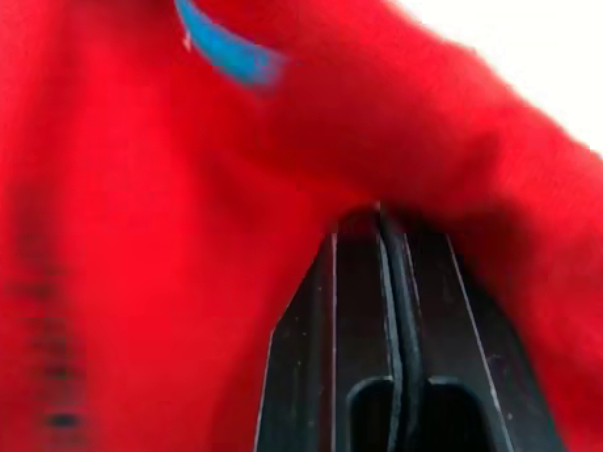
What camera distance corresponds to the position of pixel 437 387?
0.181 feet

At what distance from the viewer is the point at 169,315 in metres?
0.087

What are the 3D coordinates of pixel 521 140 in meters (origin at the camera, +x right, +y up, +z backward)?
(0.029, 0.011, -0.066)

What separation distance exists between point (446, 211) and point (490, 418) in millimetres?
28

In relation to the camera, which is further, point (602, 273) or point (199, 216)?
point (199, 216)

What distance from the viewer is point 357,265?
0.221 feet

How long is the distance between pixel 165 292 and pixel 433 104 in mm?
54

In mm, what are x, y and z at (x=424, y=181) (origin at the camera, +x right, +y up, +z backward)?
(17, 6, -71)

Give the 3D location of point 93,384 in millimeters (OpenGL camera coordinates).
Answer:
(-31, -24, -80)

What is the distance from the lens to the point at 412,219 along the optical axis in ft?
0.237

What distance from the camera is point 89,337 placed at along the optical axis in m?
0.084

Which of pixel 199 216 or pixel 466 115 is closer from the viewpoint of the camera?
pixel 466 115

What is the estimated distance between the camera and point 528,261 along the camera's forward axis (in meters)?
0.065

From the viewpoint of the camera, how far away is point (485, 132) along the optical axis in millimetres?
66

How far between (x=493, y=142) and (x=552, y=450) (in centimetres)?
3.7

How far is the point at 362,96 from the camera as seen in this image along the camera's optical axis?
0.233 ft

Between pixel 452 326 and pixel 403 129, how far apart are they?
0.090 feet

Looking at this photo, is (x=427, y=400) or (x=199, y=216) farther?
(x=199, y=216)

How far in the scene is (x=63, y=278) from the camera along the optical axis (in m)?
0.089
